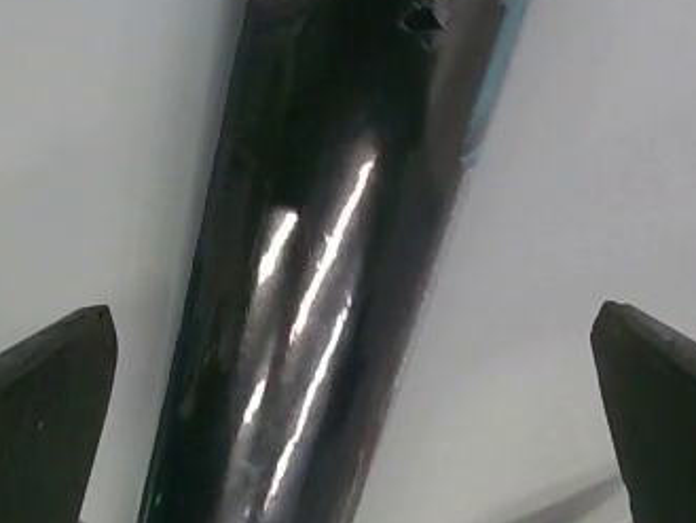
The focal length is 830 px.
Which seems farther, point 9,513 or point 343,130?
point 343,130

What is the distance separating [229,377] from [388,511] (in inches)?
5.40

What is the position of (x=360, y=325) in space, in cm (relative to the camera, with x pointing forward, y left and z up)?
(19.5, -0.3, -1.5)

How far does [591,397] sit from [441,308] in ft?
0.23

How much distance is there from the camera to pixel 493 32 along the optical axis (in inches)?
6.41

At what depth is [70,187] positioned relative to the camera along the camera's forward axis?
9.12 inches

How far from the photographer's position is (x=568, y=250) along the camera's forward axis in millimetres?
258

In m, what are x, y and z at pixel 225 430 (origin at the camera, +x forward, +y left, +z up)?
(0.213, 0.031, -0.043)

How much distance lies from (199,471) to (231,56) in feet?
0.36

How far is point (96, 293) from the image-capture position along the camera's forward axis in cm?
25.2

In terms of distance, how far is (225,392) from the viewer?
208mm

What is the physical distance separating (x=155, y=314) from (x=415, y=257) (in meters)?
0.10

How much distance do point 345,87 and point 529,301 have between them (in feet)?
0.42

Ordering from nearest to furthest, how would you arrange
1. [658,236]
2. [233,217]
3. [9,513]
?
[9,513], [233,217], [658,236]

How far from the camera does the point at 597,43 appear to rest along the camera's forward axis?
8.67 inches

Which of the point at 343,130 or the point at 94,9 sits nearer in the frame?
the point at 343,130

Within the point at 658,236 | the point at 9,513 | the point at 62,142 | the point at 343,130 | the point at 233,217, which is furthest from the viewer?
the point at 658,236

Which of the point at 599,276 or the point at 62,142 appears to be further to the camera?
the point at 599,276

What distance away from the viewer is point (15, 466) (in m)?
0.11

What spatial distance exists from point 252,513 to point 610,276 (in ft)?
0.43

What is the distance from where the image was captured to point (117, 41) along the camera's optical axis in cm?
20.9

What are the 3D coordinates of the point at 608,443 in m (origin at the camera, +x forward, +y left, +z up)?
(0.308, -0.096, -0.067)

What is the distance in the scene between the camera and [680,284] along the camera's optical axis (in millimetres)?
269
